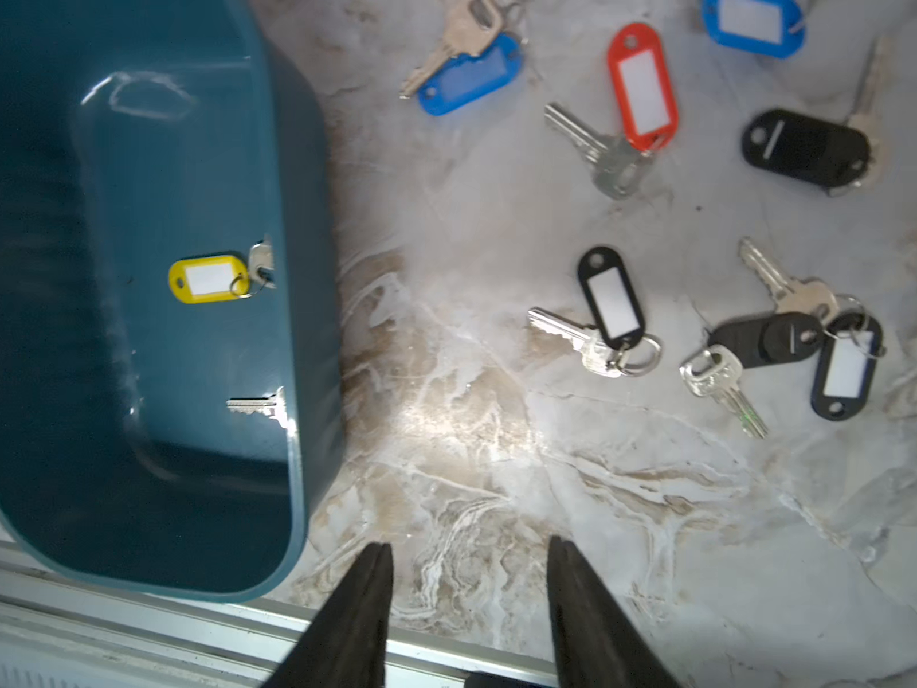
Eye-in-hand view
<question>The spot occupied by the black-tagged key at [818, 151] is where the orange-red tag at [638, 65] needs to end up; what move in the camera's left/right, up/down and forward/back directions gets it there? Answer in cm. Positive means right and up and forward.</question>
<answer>(7.3, -3.6, -0.4)</answer>
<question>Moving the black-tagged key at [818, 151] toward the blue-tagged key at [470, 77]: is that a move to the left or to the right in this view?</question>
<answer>left</answer>
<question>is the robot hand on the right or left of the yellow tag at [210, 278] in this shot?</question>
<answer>right</answer>
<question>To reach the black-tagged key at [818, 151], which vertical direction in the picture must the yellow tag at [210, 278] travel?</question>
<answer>up</answer>
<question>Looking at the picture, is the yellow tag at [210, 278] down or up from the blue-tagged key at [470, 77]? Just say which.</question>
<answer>down</answer>
